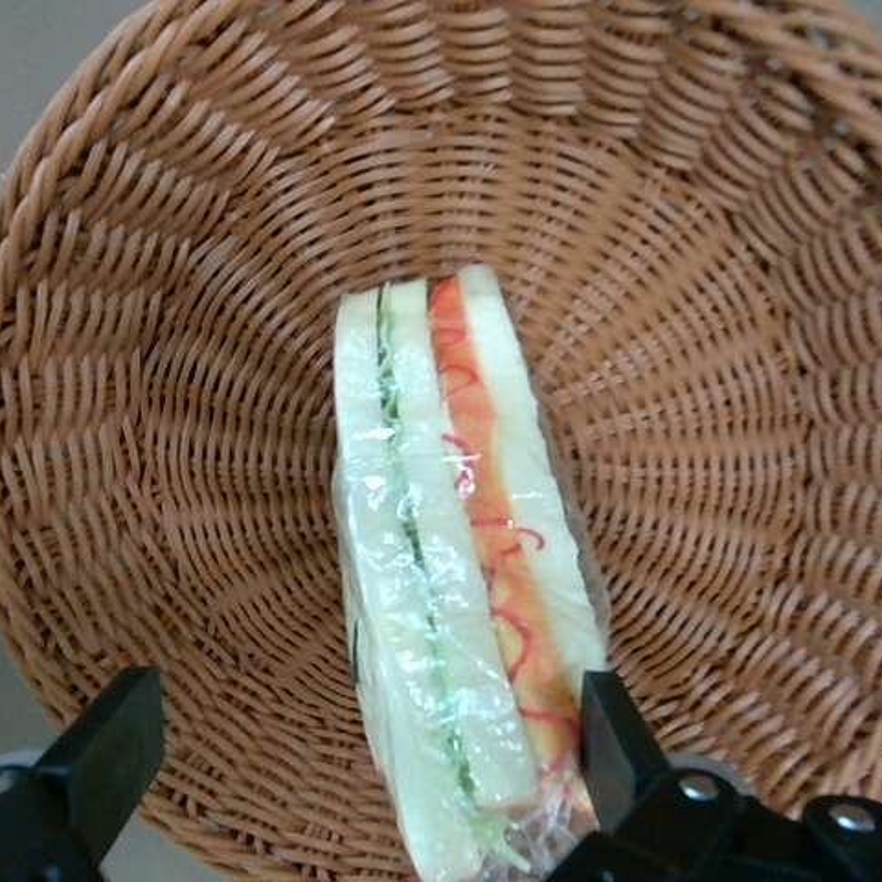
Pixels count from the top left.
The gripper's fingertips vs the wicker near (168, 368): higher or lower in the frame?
Lower

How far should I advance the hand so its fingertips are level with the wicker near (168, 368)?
~9 centimetres

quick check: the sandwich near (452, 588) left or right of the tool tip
Right

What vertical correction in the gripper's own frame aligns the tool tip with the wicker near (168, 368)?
Up: 7 centimetres

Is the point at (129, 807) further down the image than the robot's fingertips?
Yes

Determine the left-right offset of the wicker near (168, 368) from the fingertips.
Left: 8 centimetres

